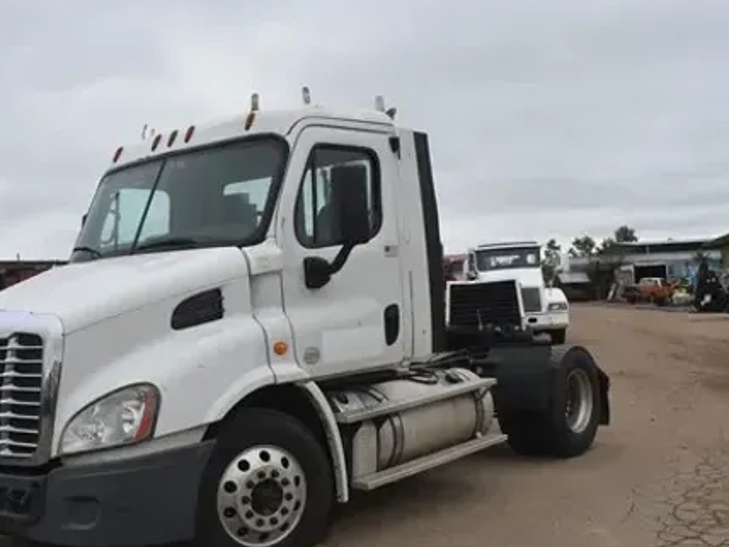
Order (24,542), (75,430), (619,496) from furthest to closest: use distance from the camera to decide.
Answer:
(619,496) → (24,542) → (75,430)

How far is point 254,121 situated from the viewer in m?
5.16

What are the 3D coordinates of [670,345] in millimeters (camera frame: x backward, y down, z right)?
(-18581, 1572, 6597)

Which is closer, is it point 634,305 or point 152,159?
point 152,159

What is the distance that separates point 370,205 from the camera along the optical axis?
5.46 metres

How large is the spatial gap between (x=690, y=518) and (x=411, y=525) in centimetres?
178

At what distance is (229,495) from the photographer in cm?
423

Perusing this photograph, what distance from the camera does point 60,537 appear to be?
3.83 m

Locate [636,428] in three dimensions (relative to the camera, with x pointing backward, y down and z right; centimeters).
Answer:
(-869, 159, 277)

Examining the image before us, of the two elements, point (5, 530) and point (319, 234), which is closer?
point (5, 530)

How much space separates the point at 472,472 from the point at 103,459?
371 centimetres

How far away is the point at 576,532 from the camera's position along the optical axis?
5186 millimetres

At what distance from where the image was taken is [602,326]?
24203mm

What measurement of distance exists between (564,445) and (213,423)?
4021 mm

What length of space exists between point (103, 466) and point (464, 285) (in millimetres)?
5008

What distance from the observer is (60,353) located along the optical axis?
3.89 meters

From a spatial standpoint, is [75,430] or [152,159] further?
[152,159]

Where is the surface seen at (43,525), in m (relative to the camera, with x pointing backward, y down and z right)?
(-3.85, 1.22, -1.55)

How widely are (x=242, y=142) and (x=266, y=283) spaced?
3.24 feet

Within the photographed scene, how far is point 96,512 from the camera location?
384 centimetres

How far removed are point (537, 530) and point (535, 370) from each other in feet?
6.96

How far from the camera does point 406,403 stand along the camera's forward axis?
547 cm

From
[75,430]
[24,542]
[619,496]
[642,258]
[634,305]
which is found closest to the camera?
[75,430]
